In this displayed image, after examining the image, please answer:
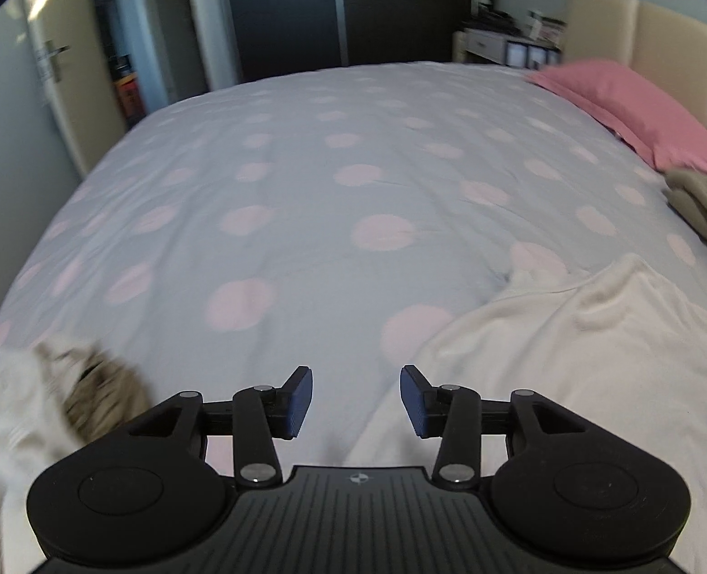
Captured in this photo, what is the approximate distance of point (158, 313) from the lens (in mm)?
333

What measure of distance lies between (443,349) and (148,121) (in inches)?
51.37

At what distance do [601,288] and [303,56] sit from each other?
219.1 centimetres

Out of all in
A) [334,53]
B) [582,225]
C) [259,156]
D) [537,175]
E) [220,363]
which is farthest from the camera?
[334,53]

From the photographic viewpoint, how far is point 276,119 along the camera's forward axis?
2.361 ft

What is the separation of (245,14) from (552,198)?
215.2cm

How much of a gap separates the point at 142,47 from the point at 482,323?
3.70 meters

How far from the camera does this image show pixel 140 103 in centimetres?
264.5

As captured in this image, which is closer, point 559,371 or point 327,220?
point 559,371

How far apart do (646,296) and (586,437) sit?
38.1 centimetres

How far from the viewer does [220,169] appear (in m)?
0.56

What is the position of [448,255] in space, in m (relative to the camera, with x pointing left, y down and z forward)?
(-0.104, -0.035, 0.359)

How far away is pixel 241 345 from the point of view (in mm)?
298

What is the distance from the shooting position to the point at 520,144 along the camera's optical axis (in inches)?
22.30

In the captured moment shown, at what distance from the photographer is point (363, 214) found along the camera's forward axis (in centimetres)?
41.9

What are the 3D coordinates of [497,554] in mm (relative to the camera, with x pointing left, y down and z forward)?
(-23, 42, 37)

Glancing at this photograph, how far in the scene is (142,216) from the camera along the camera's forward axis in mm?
487

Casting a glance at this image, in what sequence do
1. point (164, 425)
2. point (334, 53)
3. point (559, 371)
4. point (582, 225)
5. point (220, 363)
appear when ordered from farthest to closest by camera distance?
point (334, 53)
point (582, 225)
point (220, 363)
point (559, 371)
point (164, 425)

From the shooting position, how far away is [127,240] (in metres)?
0.44

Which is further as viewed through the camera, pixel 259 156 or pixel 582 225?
pixel 259 156

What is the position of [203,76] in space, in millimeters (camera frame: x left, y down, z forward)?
(1670, -2333, 2938)

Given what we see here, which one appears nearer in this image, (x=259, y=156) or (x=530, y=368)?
(x=530, y=368)

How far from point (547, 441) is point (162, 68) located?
371.9 cm
